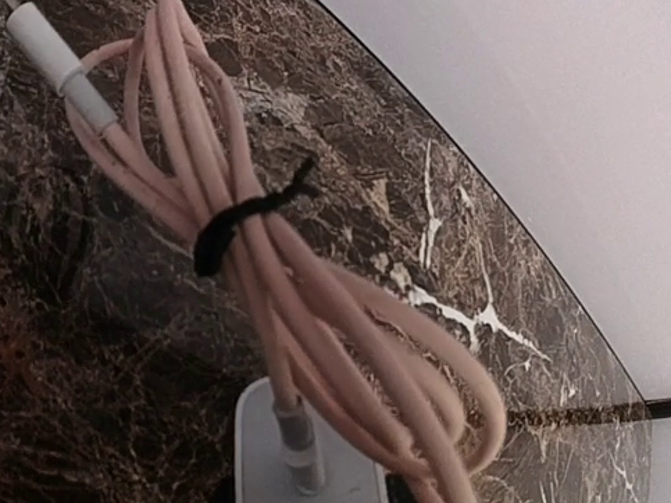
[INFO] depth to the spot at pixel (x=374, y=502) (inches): 3
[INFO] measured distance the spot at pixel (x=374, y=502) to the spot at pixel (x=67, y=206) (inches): 4
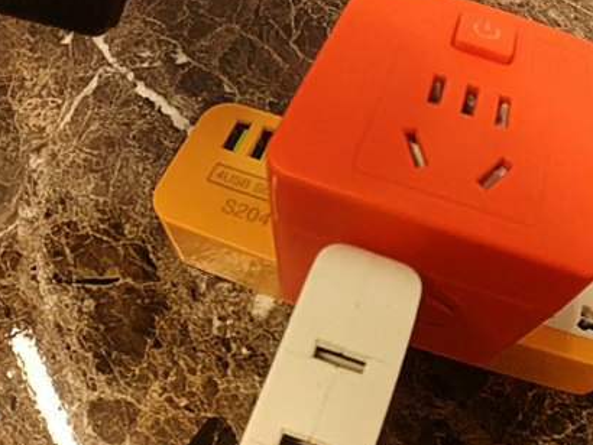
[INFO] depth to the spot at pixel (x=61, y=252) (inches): 7
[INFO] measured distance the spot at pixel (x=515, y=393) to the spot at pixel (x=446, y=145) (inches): 4
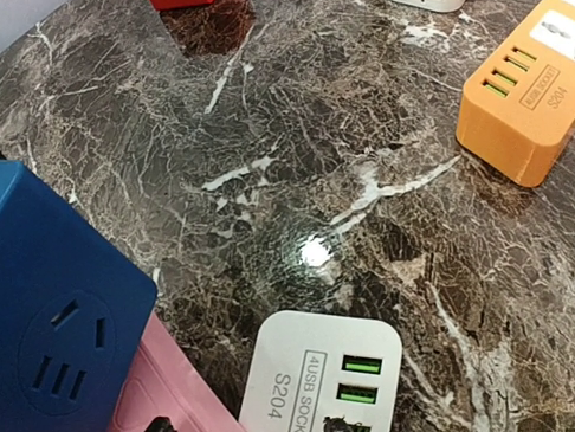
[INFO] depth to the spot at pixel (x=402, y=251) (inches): 7
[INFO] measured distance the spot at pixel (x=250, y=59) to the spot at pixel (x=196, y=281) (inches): 6
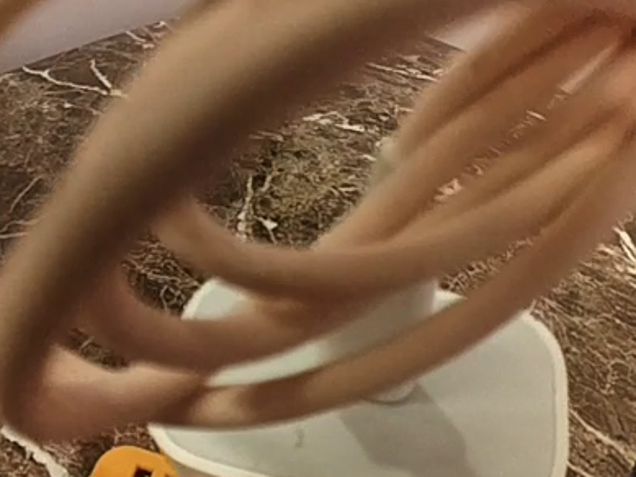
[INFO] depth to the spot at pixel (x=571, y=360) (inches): 9
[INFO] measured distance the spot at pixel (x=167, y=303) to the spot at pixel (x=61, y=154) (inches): 6
